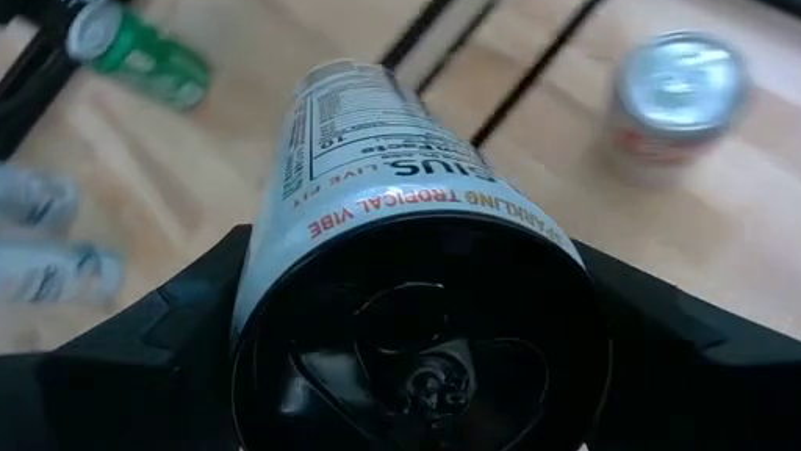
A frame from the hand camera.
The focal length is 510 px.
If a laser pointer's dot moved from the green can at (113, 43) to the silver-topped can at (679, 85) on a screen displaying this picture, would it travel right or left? Right.
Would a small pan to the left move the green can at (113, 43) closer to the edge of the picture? No.
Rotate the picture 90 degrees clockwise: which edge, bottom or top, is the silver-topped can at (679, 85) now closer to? Bottom.
